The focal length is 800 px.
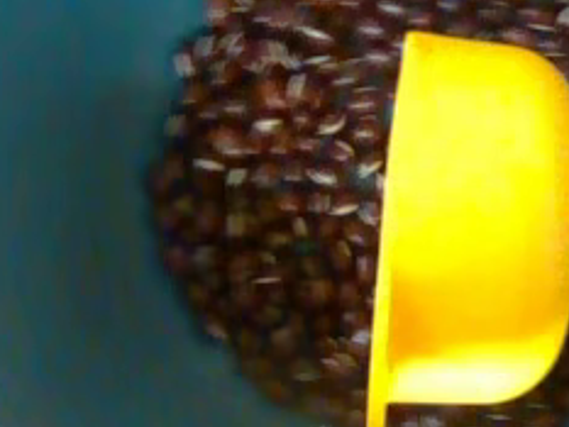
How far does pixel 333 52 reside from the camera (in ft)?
0.56

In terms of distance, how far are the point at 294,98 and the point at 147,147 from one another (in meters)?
0.03

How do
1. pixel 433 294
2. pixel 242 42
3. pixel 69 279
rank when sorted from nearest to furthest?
pixel 433 294
pixel 69 279
pixel 242 42

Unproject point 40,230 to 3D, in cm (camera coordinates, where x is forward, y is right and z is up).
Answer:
(14.8, -4.2, -0.3)

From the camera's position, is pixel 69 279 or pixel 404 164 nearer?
pixel 404 164

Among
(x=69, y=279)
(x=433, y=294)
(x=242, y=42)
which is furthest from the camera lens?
(x=242, y=42)

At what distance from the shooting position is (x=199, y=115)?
174 mm

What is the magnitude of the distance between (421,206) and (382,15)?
0.239 ft

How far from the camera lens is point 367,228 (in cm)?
17.1

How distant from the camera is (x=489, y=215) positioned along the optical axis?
0.11 m

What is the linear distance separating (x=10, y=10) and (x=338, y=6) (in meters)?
0.07

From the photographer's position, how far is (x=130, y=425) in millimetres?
146

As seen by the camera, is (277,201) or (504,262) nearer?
(504,262)

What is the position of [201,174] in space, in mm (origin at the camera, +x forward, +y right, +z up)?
(175, -17, 9)

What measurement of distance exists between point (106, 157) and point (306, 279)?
0.159 ft

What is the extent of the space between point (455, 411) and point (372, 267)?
3.6 centimetres

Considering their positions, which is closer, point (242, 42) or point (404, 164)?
point (404, 164)

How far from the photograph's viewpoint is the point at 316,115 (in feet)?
0.56

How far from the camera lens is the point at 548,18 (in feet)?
0.54

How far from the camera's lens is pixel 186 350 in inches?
6.65

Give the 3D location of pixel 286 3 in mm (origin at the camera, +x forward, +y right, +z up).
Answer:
(171, 1, 45)

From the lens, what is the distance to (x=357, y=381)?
172mm
